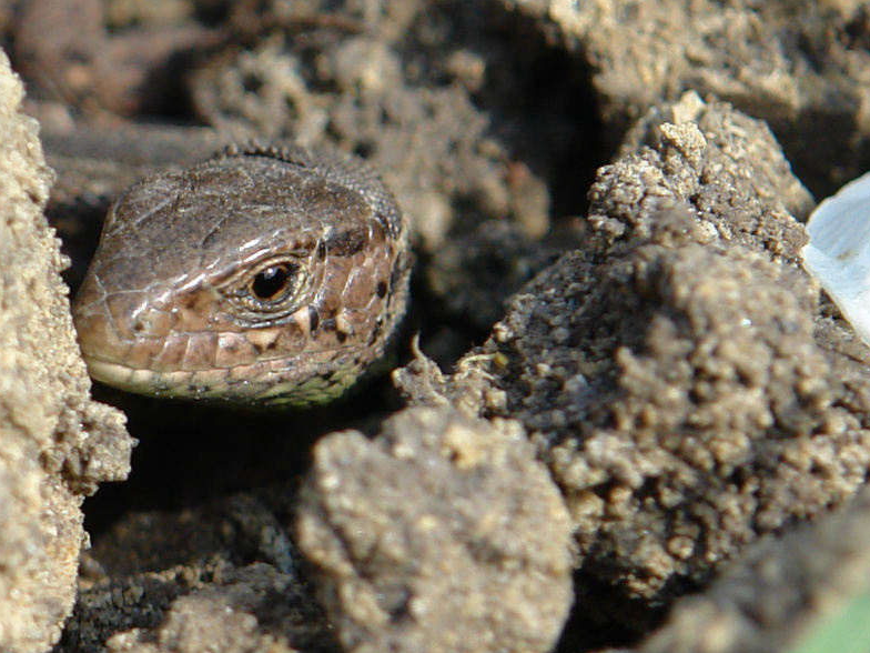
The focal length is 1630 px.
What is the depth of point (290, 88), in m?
0.116
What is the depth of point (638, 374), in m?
0.069
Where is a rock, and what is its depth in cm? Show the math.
Location: (693, 363)
Edges: (668, 114), (717, 566)
Size in pixels = √((717 − 668)² + (566 − 114)²) = 455 px
Physical size ≈ 2.0 cm
Depth = focal length × physical size / size in pixels = 1630 × 2.0 / 455 = 7.2 cm
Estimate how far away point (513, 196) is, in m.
0.107
